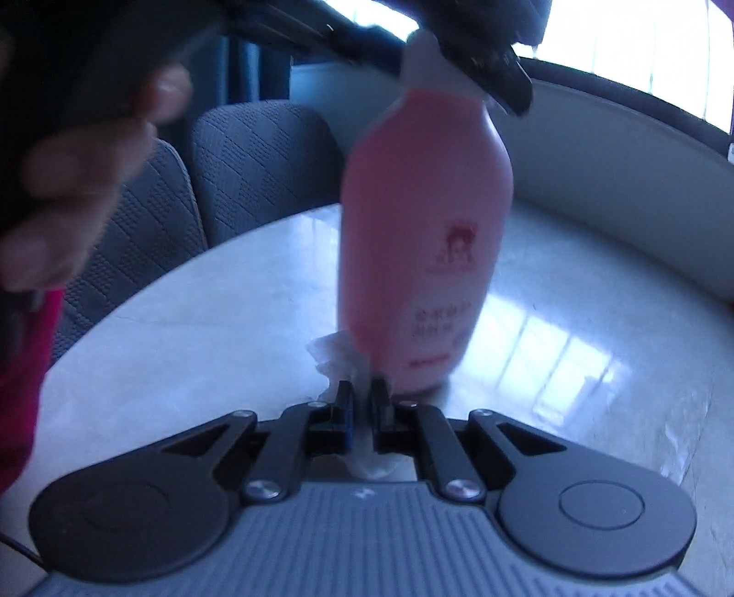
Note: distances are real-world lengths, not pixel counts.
The point at (586,343) and the point at (319,224) are 34.2 cm apart.
Ranking the point at (319,224) and the point at (579,368) by depth, the farther comes out as the point at (319,224).
The point at (247,366) sits 21.6 cm from the camera.
The range offset of the point at (255,95) beyond the point at (201,235) is 14.9 cm.
Between the point at (586,343) and the point at (547,254), the one more in the foreground is the point at (586,343).
The point at (201,235) and the point at (247,366) are 61.0 cm apart.
